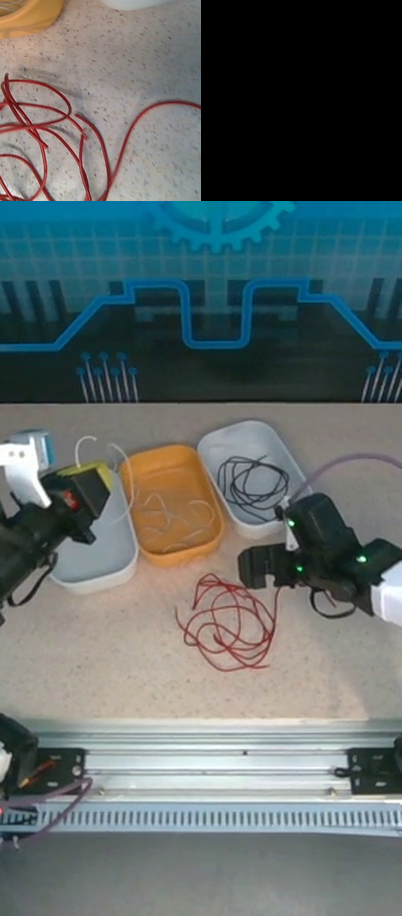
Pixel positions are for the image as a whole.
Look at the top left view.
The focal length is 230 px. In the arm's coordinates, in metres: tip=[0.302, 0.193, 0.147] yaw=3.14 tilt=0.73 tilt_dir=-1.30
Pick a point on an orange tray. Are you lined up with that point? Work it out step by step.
Orange tray: pixel (4, 23)
Spot straight below the gripper: (121, 145)
Error right in the picture ≈ -0.096 m
Error up in the picture ≈ 0.110 m
Picture right, in the arm's axes = (cos(yaw), sin(yaw)) = (cos(3.14), sin(3.14)) = (-1.000, 0.002)
Picture up, in the arm's axes = (-sin(yaw), cos(yaw)) = (-0.002, -1.000)
Move = error right × picture right + error up × picture up = -0.096 × (-1.000, 0.002) + 0.110 × (-0.002, -1.000) = (0.096, -0.110) m
Goal = tip + move = (0.302, 0.193) + (0.096, -0.110) = (0.398, 0.083) m
Distance to move = √(0.096² + (-0.110)²) = 0.146 m
Lined up (within 0.02 m)? 0.146 ≥ 0.02, so no
